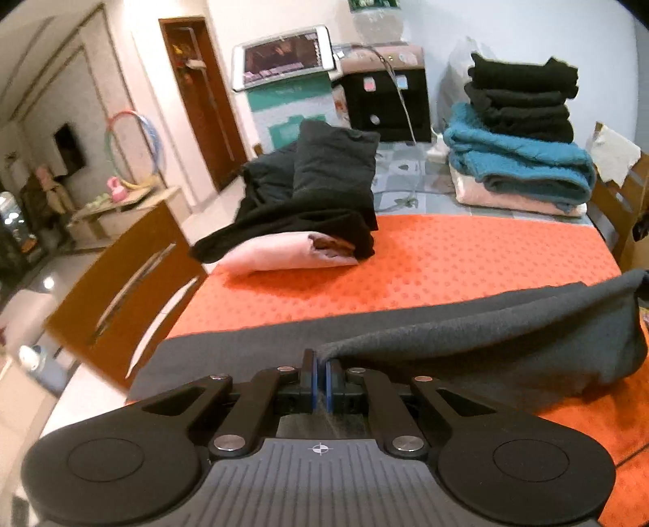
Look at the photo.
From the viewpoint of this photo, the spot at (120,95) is two hundred eight centimetres away.
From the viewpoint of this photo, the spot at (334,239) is forty-three centimetres away.
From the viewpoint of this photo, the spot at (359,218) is forty-one centimetres away.
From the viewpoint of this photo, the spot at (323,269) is fifty-one centimetres away.
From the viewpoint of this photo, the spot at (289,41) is forty-seven centimetres away.
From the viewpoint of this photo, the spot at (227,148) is three hundred forty-one centimetres away.
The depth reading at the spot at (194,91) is two hundred sixty-six centimetres.
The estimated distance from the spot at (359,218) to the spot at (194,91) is three hundred thirty-four centimetres.
